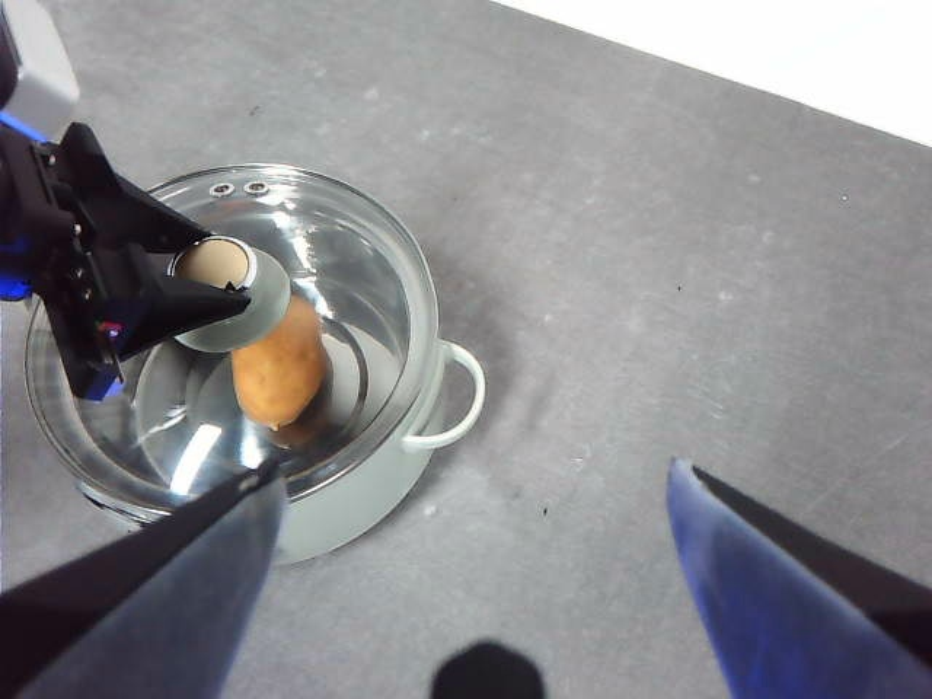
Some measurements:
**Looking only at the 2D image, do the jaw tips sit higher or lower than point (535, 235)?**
lower

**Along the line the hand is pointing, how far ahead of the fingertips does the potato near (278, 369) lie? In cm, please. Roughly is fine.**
27

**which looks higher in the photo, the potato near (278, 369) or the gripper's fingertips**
the potato near (278, 369)

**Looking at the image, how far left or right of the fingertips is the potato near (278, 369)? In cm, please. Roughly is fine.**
left by 13

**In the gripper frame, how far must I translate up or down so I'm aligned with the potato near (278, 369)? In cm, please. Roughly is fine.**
down by 9

